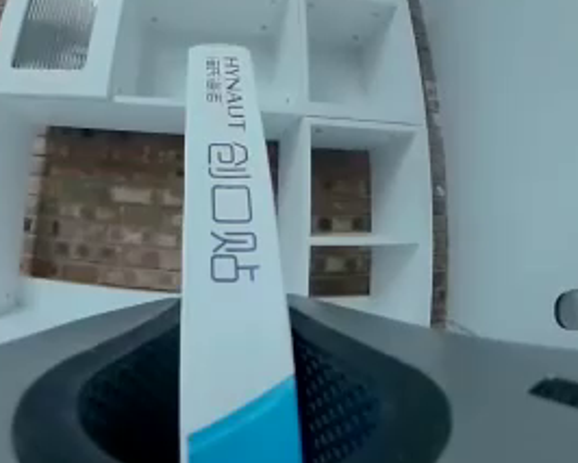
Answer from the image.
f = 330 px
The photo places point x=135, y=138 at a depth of 82 cm.
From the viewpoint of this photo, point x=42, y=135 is 74 cm away.
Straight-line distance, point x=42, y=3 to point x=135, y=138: 44 cm.
